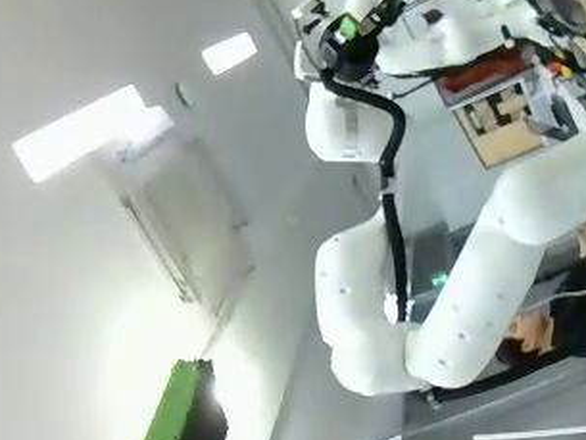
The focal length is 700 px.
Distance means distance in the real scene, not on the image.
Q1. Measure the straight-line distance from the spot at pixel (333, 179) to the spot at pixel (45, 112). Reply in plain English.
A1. Close to 346 cm.

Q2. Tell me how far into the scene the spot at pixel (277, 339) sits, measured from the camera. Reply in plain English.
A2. Approximately 386 cm.

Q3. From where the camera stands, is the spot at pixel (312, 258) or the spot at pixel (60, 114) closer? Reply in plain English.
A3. Looks like the spot at pixel (60, 114).

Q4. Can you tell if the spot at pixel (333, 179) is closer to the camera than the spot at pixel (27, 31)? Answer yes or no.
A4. no

